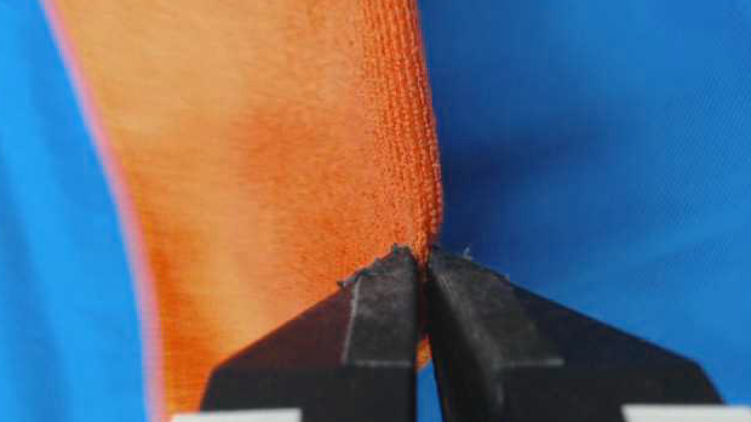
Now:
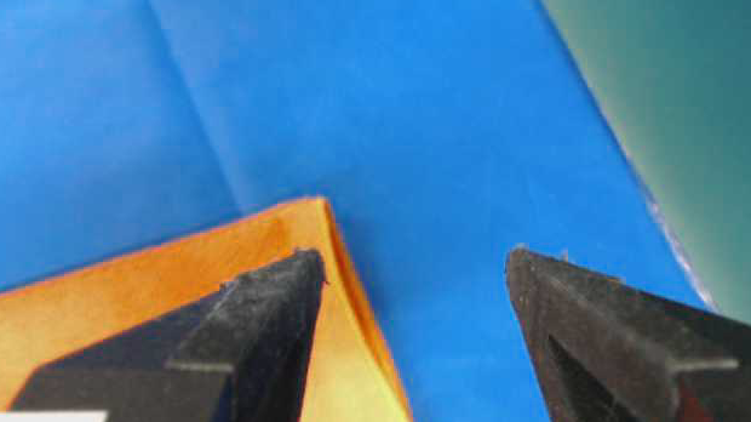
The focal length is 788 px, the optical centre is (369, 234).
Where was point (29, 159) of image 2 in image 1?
out of view
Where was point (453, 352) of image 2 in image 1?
out of view
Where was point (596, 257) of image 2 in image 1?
out of view
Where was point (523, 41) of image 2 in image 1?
out of view
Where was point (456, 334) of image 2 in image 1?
out of view
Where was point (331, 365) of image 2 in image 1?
out of view
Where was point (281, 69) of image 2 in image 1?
out of view
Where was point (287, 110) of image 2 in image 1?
out of view
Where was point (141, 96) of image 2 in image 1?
out of view
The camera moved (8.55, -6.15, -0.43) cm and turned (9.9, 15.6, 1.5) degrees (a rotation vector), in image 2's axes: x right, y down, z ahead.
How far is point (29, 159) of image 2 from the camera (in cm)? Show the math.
In image 1: out of view, so can't triangulate
Estimated depth ≈ 31.2 cm
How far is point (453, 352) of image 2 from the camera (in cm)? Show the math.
In image 1: out of view, so can't triangulate
Estimated depth ≈ 30.4 cm
